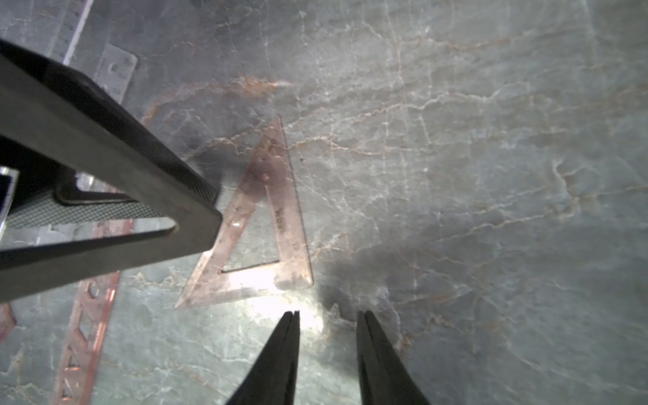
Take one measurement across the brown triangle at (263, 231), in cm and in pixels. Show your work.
True size: about 5.4 cm
Edge pixels: (224, 211), (308, 254)
Apparent size = sqrt((308 - 224)^2 + (254 - 211)^2) = 94 px
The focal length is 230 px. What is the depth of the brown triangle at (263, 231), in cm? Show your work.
Depth = focal length * true size / apparent size = 230 * 5.4 / 94 = 13.2 cm
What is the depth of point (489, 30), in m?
0.103
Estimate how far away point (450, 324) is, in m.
0.101
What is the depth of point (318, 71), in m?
0.121
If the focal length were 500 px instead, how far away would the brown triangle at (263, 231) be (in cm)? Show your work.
Depth = focal length * true size / apparent size = 500 * 5.4 / 94 = 28.7 cm
